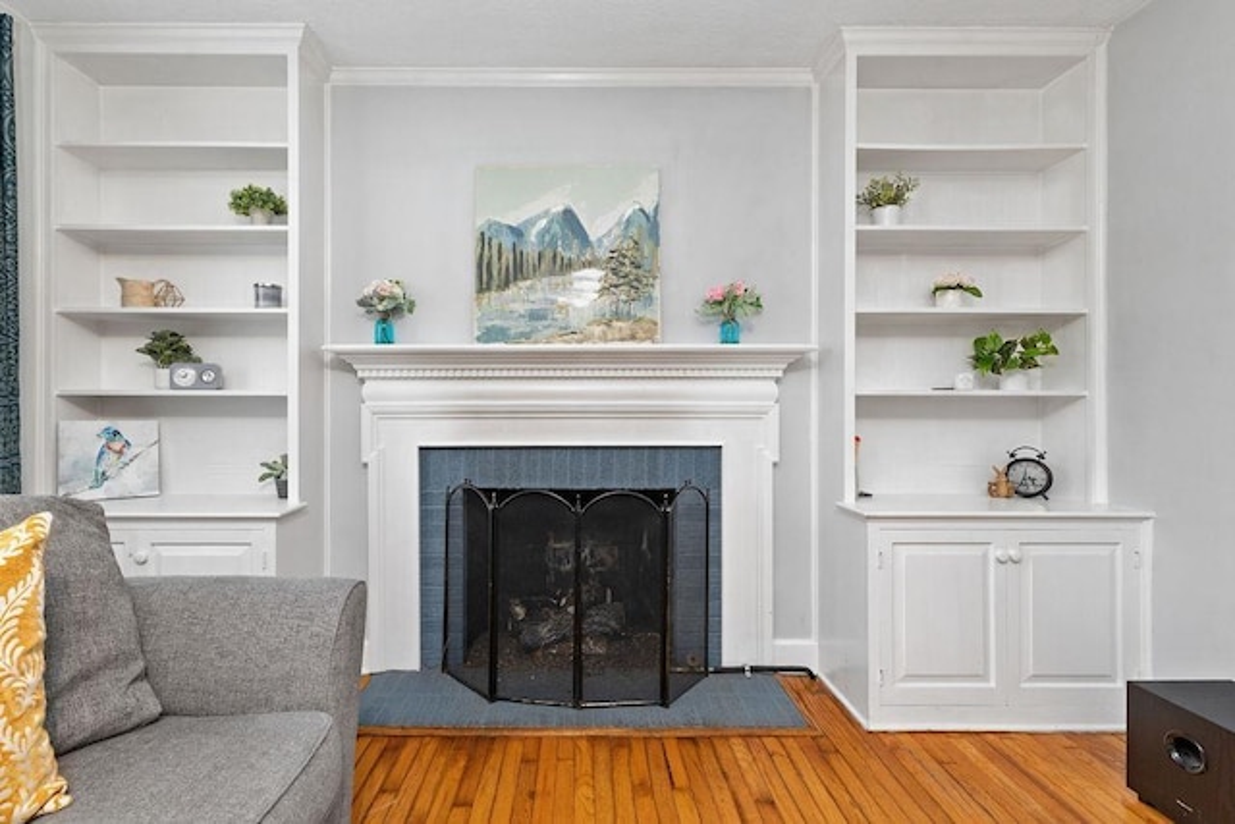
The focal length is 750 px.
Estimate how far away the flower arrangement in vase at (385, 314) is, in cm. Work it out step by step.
Edge pixels: (368, 285), (394, 343)
True size ≈ 26.4 cm
Apparent size = √((394 - 368)² + (343 - 285)²) = 64 px
Distance from the camera = focal length × true size / apparent size = 750 × 26.4 / 64 = 309.4 cm
